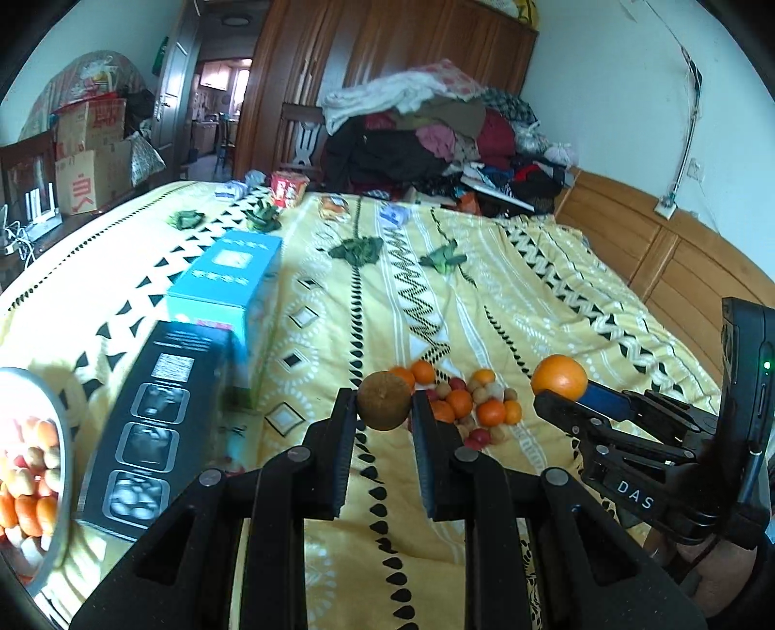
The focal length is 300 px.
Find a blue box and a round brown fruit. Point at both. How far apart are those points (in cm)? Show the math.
Blue box: pixel (227, 286), depth ≈ 24.2 cm
Round brown fruit: pixel (382, 395), depth ≈ 11.1 cm
Offset in the image plane ≈ 15.5 cm
Depth offset = 24.2 − 11.1 = 13.1 cm
Distance = √(offset in the image plane² + depth offset²) = √(15.5² + 13.1²) = 20.3 cm
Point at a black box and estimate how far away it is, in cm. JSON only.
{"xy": [155, 426], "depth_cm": 13.0}
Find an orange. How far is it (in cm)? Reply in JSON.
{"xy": [559, 375], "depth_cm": 17.1}
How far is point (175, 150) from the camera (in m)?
1.75
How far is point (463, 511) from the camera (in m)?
0.06
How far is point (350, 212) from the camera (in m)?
1.02
